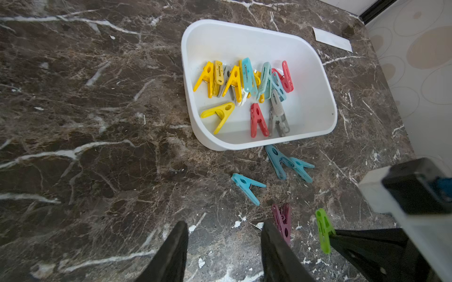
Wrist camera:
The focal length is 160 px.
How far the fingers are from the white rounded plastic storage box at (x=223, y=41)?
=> Roughly 236 mm
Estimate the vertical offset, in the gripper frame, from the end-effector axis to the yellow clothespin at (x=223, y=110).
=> Up: 20 mm
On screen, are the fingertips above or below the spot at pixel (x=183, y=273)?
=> Above
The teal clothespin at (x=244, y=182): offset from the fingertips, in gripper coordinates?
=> Right: 30 mm / down: 67 mm / forward: 119 mm
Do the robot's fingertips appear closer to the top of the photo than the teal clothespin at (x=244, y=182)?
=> No
